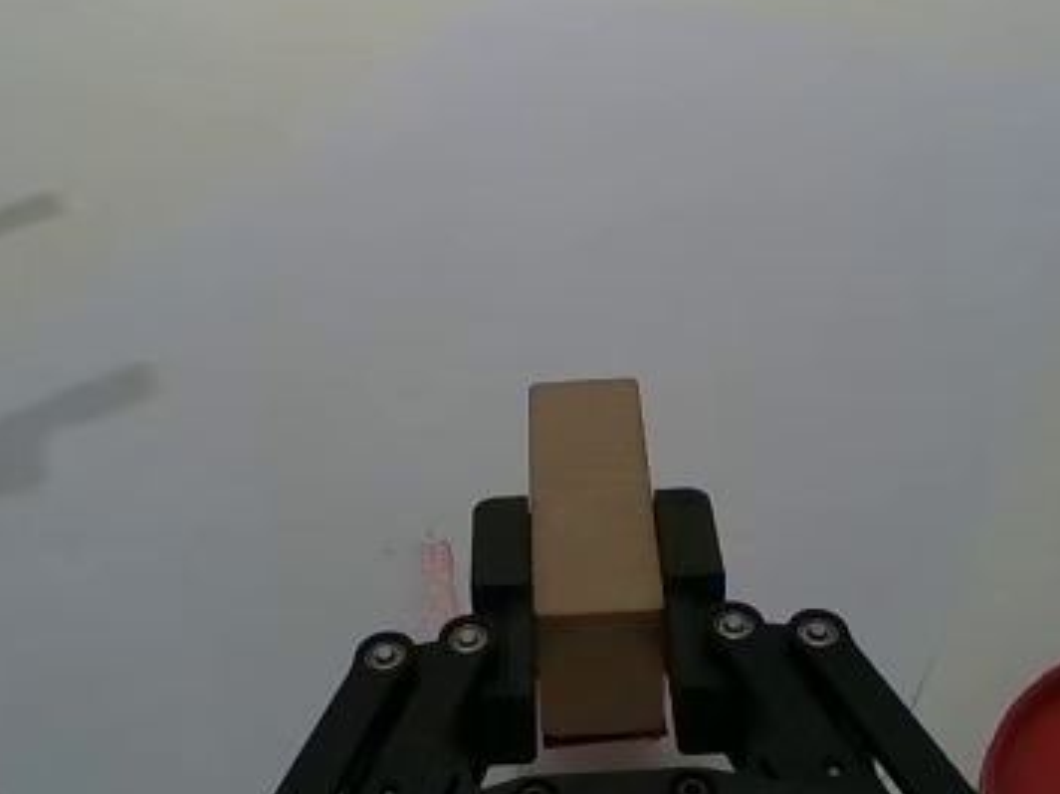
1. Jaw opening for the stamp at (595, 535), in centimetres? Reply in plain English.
The stamp at (595, 535) is roughly 1.7 centimetres across.
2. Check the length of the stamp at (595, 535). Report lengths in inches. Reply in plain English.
The longest visible dimension of the stamp at (595, 535) is 2.1 inches.
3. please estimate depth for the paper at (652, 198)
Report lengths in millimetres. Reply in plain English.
The camera is separated from the paper at (652, 198) by 306 millimetres.
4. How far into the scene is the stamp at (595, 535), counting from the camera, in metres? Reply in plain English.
The camera is separated from the stamp at (595, 535) by 0.166 metres.
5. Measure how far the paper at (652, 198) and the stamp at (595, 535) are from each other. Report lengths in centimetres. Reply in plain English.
The paper at (652, 198) and the stamp at (595, 535) sit about 15.0 centimetres from each other.
